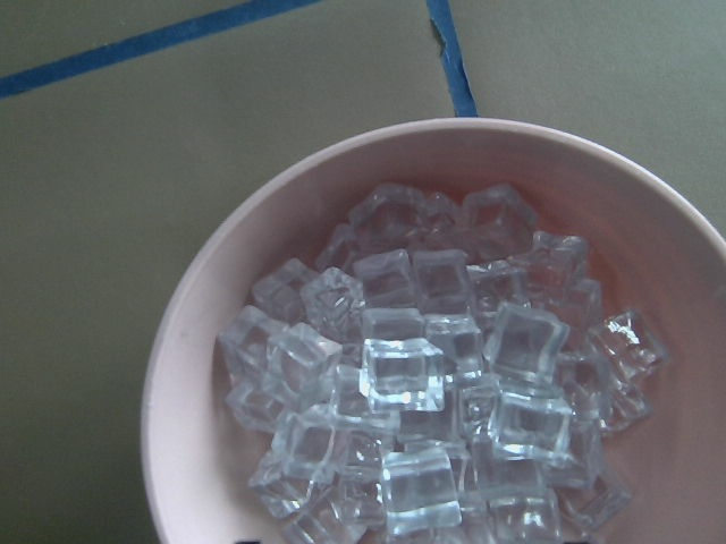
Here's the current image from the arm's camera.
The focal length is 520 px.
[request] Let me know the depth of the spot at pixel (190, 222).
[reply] ~26.5 cm.
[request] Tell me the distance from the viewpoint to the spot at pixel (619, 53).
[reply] ~25.2 cm.
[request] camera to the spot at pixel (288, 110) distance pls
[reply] ~26.0 cm.
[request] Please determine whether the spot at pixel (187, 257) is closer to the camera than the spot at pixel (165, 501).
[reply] No.
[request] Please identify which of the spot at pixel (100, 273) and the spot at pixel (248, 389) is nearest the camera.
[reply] The spot at pixel (248, 389).
